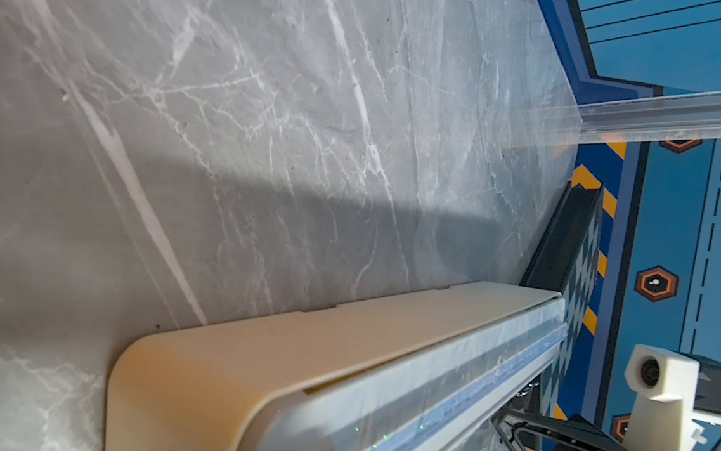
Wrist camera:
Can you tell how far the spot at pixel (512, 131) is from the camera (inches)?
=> 17.4
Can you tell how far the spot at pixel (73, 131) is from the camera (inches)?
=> 4.0
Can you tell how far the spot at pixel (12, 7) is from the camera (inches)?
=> 3.4
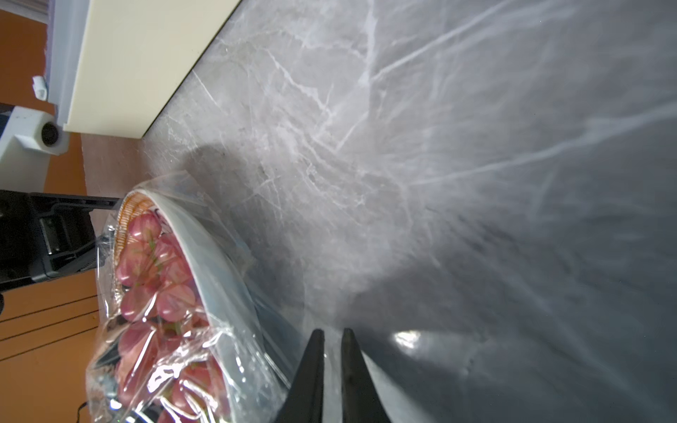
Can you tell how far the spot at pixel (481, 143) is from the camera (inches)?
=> 2.7
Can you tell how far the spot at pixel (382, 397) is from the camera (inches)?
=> 3.7
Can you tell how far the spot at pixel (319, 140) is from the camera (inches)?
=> 4.2
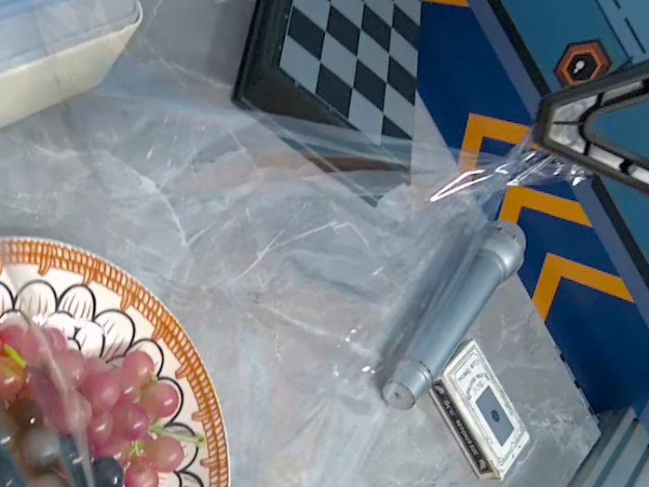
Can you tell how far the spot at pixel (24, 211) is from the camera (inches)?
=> 13.5
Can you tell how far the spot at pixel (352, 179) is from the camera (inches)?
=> 22.2
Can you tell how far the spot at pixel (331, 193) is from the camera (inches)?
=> 21.7
